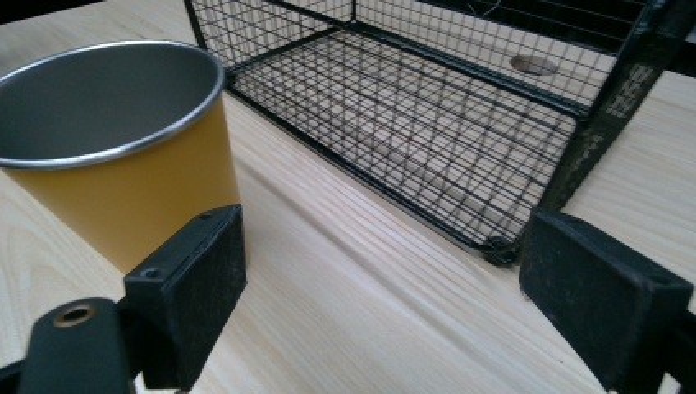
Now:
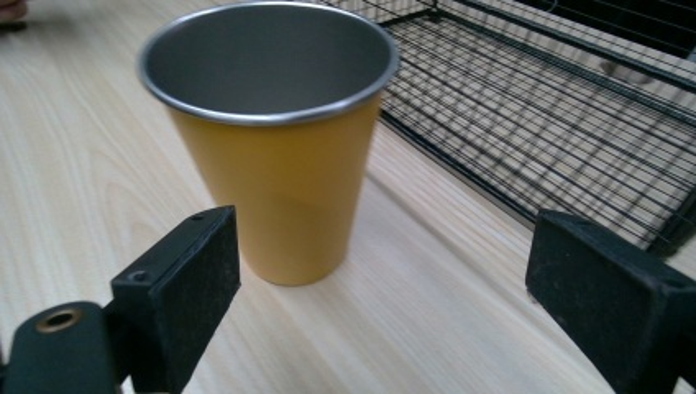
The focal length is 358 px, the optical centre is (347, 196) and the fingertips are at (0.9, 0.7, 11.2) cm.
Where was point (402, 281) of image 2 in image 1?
[301, 292]
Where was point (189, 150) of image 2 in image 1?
[41, 202]
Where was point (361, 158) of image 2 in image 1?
[226, 171]
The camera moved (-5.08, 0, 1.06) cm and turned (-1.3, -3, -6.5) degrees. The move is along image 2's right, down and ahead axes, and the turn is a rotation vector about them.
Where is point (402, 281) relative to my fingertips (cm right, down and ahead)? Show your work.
Same point in image 1: (301, 292)
Lens distortion: small
Corrected for the turn = (301, 292) rotated by (1.3, 3, 6.5) degrees = (310, 278)
Shift in x = 310 − 402 = -92 px
Pixels from centre = 310 − 347 = -37 px
Depth = (focal length × move right − pixels from centre × move ahead) / shift = (358 × (-5.08) − (-37) × 1.06) / (-92) = (-1818.64 − (-39.22)) / (-92) = -1779.42 / (-92) = 19.3 cm
Right of the camera = (x − centre x) × depth / focal length = (402 − 347) × 19.3 / 358 = 3.0 cm
Down from the camera = (y − centre y) × depth / focal length = (281 − 196) × 19.3 / 358 = 4.6 cm
From the fingertips = (right, down, depth) − fingertips = (3.0, 4.6, 19.3) − (0.9, 0.7, 11.2) = (2.1, 3.9, 8.1) cm
Would closing now pinch that exact spot? no
